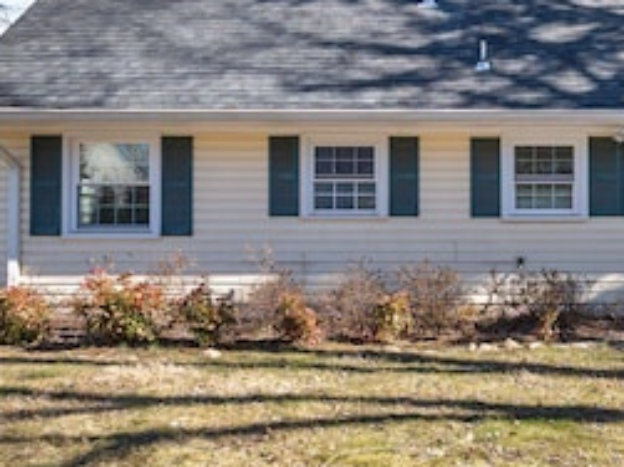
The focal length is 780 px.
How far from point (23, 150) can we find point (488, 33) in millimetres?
6457

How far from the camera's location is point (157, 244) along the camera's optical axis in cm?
1089

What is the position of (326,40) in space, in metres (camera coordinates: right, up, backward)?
(0.26, 2.74, -11.38)

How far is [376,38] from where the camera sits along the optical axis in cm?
1137

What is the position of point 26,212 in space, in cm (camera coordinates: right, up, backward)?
(-355, 27, -1111)

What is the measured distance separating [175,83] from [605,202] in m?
5.81

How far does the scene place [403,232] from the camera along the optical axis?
10433mm

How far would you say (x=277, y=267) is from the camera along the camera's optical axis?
34.7 ft

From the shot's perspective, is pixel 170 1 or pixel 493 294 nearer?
pixel 493 294

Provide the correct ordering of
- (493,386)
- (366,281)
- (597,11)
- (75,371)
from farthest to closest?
1. (597,11)
2. (366,281)
3. (75,371)
4. (493,386)

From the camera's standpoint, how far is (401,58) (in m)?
10.9

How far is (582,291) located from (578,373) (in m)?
3.27

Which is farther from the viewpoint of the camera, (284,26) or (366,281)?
(284,26)

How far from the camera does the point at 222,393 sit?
21.5 ft

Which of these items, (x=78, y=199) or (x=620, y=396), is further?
(x=78, y=199)

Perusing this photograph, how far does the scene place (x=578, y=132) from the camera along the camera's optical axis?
9.97 metres

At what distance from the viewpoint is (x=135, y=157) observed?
1106 centimetres

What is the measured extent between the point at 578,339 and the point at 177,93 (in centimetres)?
589

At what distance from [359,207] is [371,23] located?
2977 millimetres

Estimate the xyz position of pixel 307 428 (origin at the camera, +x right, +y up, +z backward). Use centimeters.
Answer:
(-1, -132, -540)

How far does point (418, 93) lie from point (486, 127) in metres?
0.99

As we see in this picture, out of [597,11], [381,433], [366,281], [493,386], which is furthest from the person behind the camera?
[597,11]

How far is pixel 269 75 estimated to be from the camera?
10712mm
